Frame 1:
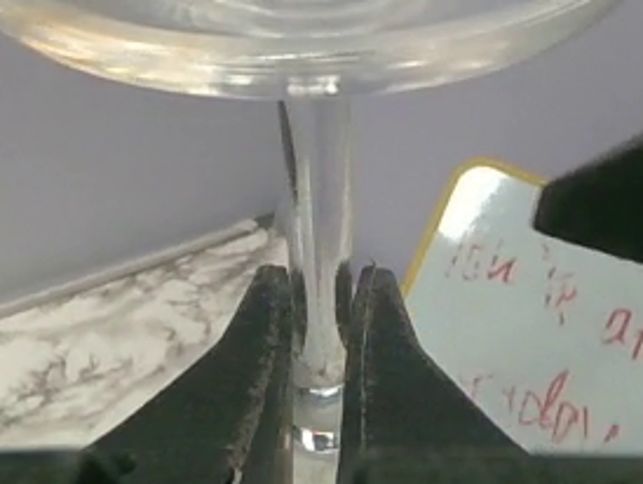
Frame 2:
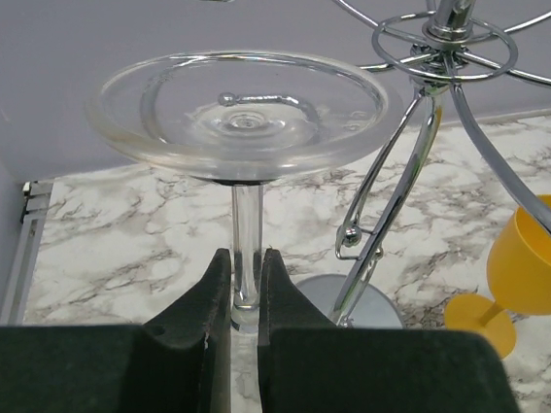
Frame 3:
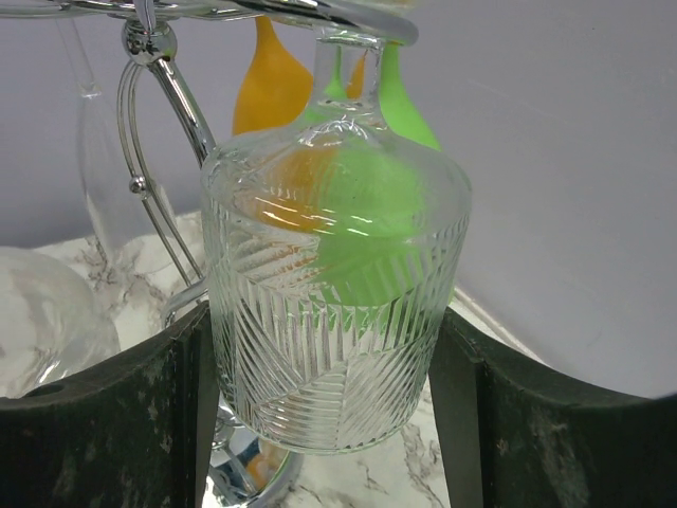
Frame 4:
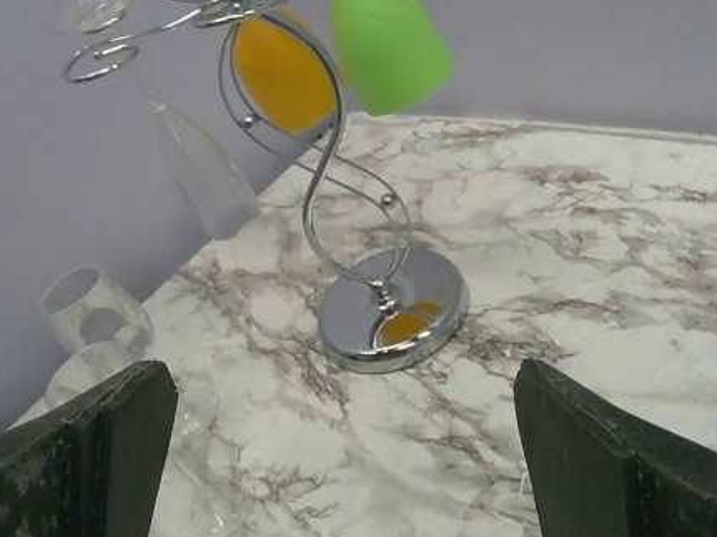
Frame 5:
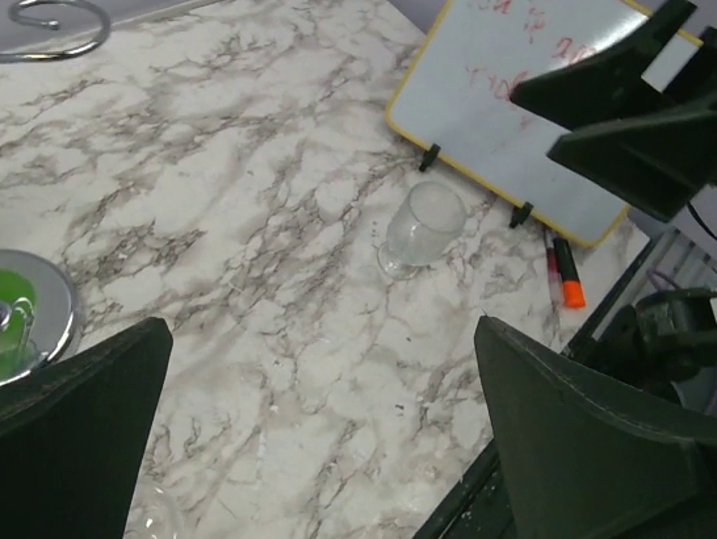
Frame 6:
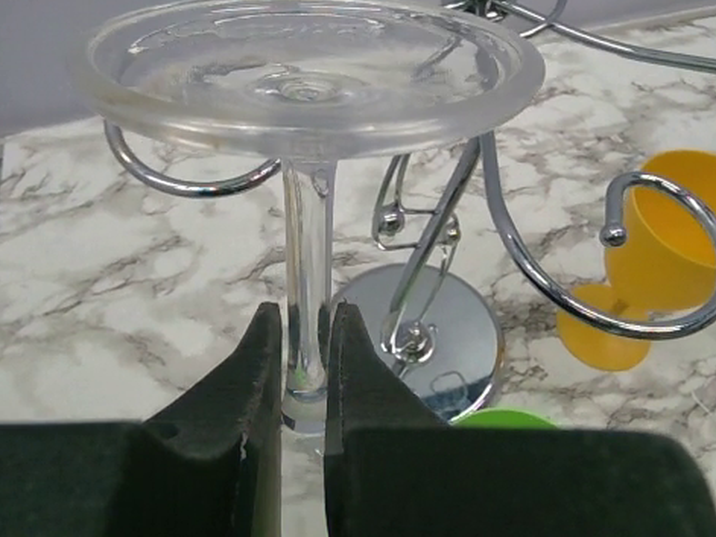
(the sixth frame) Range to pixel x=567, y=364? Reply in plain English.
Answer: The depth is 18.4 in.
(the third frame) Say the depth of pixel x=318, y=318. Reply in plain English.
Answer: Pixel x=318, y=318 sits about 3.5 in away.
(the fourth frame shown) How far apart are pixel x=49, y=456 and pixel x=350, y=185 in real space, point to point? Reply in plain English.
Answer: About 29.6 in apart.
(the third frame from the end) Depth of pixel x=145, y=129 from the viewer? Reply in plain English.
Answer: It's roughly 32.2 in from the lens.
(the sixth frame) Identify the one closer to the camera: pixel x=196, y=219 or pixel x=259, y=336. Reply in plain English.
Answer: Pixel x=259, y=336, it seems.
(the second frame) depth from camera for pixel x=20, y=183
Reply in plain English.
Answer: It's 21.9 in away.
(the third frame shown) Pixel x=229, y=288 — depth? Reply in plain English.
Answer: I'd estimate 3.7 in.
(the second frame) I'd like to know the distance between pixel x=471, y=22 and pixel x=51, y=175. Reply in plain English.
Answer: Around 22.9 in.
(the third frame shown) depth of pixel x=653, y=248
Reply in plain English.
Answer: Maybe 12.9 in.
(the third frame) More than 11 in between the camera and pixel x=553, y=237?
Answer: yes
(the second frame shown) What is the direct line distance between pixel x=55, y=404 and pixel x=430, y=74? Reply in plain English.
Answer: Around 6.2 in.
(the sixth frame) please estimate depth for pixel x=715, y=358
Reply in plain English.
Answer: That's 18.5 in.
